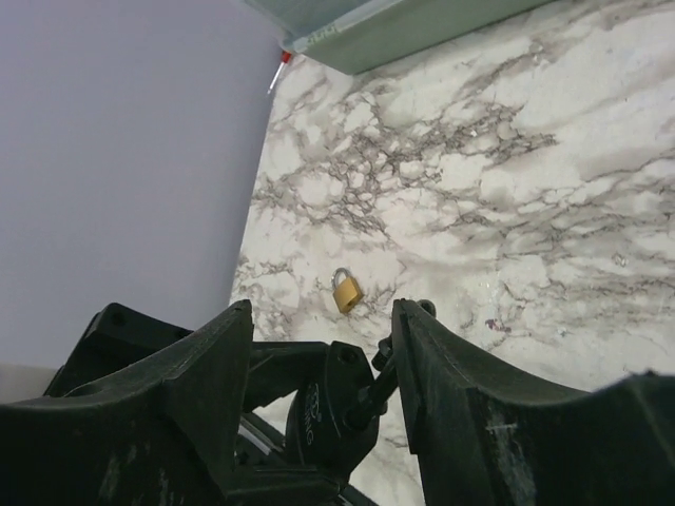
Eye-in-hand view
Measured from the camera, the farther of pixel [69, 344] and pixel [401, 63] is pixel [69, 344].
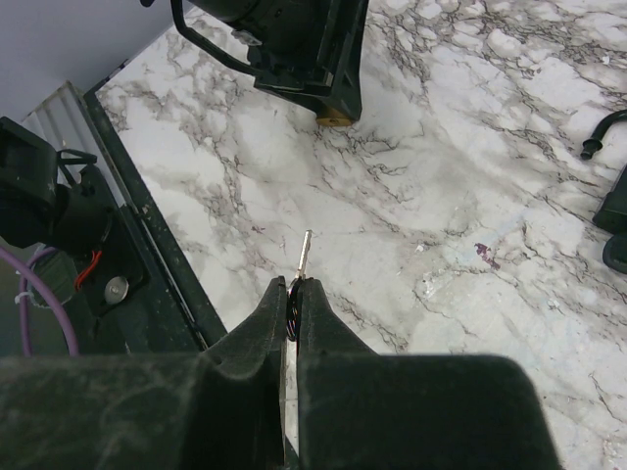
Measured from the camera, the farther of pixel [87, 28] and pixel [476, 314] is pixel [87, 28].
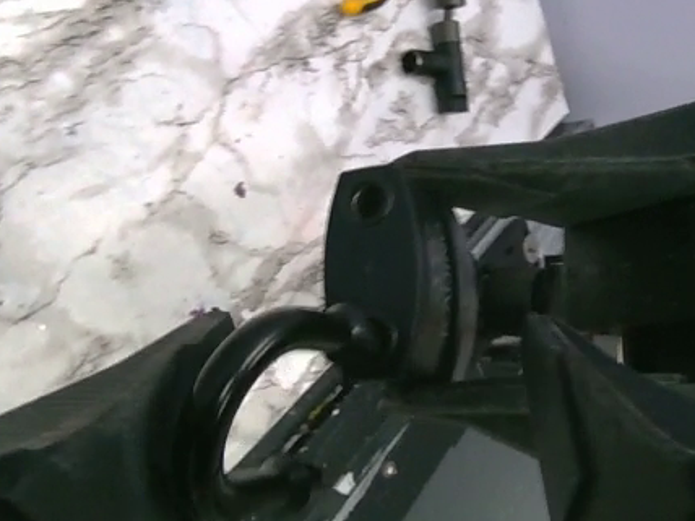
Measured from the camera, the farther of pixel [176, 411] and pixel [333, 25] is pixel [333, 25].
